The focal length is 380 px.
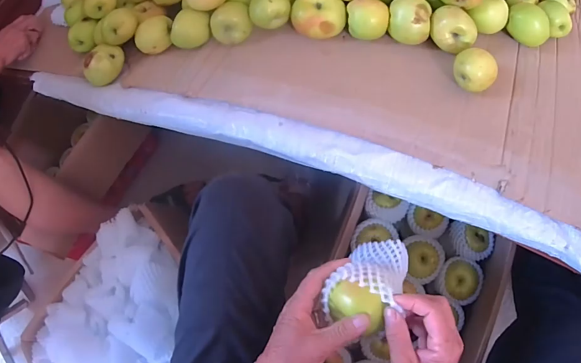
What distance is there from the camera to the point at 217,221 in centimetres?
36.6

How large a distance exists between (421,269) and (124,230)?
0.513 metres

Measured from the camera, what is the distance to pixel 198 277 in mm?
363

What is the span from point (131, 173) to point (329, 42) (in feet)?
2.139

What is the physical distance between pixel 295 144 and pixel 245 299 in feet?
0.625

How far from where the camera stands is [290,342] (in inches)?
12.10

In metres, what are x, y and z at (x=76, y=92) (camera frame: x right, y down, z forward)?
(-0.350, -0.163, 0.549)

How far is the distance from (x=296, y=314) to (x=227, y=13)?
0.404m

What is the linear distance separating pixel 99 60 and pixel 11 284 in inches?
22.29

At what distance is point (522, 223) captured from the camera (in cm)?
38.1

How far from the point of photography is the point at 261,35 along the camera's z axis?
1.718 feet

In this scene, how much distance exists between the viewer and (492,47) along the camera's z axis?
0.481m

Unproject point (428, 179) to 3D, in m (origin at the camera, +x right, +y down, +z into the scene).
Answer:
(0.156, -0.007, 0.416)

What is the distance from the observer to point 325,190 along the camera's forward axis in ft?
2.697

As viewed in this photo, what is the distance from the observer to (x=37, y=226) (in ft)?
2.156

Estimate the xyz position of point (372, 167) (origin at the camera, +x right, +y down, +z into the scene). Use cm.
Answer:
(9.3, -1.7, 43.1)

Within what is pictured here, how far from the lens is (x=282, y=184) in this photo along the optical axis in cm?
80.7

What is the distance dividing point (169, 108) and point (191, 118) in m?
0.043
